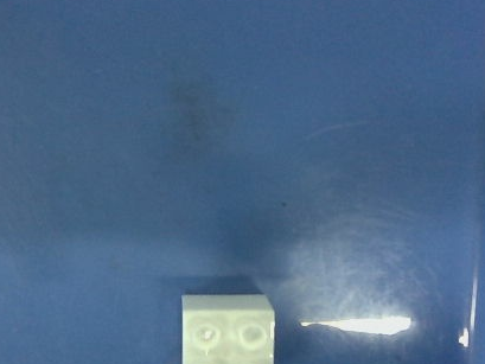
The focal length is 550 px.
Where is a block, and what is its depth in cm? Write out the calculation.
Pixel: (228, 330)
Edges: (183, 346), (273, 346)
Apparent span = 273 - 183 = 90 px
Actual span ≈ 3.3 cm
Depth = focal length × actual span / apparent span = 550 × 3.3 / 90 = 20.2 cm
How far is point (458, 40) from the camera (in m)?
0.206
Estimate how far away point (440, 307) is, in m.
0.221
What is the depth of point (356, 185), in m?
0.213
